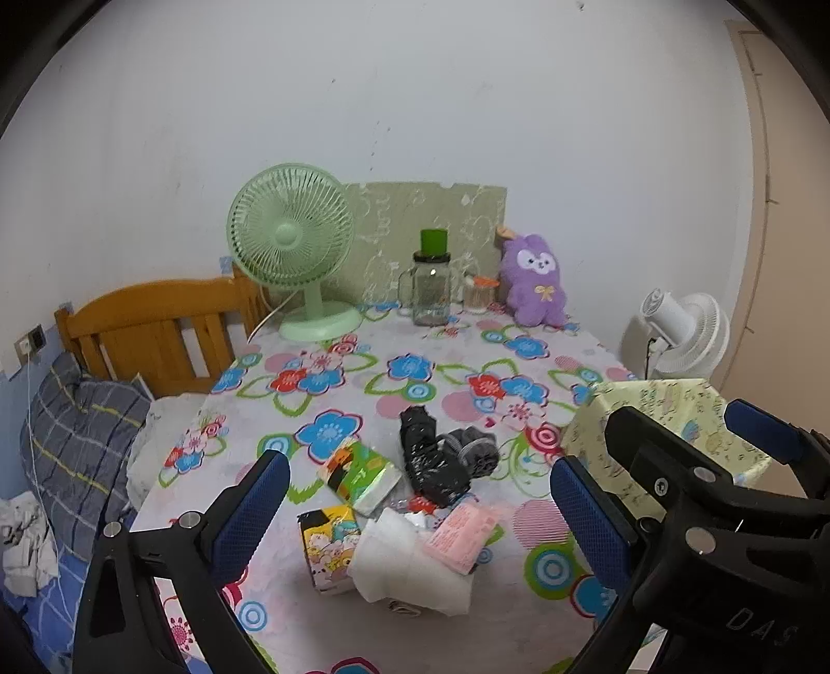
### The small jar at pixel (478, 296) doesn't move, so does the pink packet at pixel (461, 534) have to travel farther from the camera or closer to the camera to get to it?
farther

### Keeping the camera still, which direction would the wooden bed headboard at pixel (155, 332) have to move to be centred left-to-right in the image? Answer left or right.
right

### In the image, is the green tissue pack at pixel (362, 475) down or up with respect to the wooden bed headboard at pixel (155, 332)?
down

### What horizontal direction, left or right, takes the wooden bed headboard at pixel (155, 332) to the purple plush toy at pixel (534, 280) in this picture?
right

